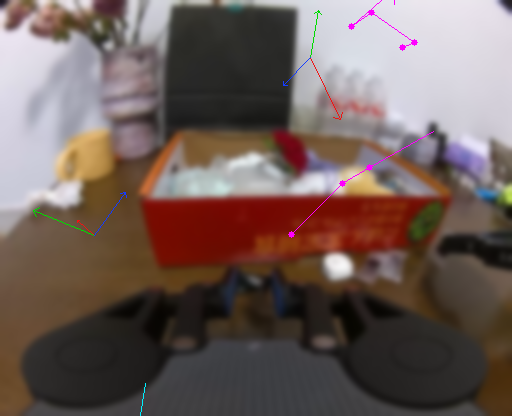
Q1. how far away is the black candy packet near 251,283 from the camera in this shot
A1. Depth: 6.0 inches.

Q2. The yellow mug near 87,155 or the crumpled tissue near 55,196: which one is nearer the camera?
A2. The crumpled tissue, I think.

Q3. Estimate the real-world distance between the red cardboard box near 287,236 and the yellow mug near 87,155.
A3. It comes to 14.1 inches.

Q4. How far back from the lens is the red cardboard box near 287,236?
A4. The camera is 7.7 inches from the red cardboard box near 287,236.

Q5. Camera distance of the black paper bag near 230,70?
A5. Estimated at 15.4 inches.

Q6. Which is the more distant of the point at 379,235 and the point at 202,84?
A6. The point at 202,84 is more distant.

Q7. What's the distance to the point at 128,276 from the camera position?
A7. That's 7.3 inches.

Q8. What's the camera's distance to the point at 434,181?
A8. The point at 434,181 sits about 9.3 inches away.

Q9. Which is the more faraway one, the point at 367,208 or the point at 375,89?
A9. The more distant is the point at 375,89.

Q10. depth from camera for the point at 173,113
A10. Approximately 16.3 inches.

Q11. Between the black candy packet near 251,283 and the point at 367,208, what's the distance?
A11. It's about 4.7 inches.

